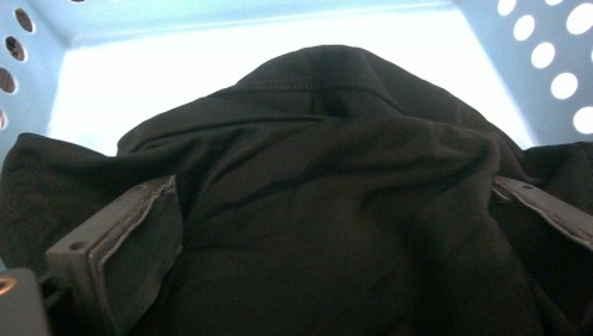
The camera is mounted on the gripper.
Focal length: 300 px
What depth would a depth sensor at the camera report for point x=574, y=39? 104 mm
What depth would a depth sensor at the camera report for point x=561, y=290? 63 mm
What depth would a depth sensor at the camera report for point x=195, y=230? 88 mm
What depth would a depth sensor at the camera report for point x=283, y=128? 98 mm
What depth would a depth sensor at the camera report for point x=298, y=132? 97 mm
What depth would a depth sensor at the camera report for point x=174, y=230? 82 mm
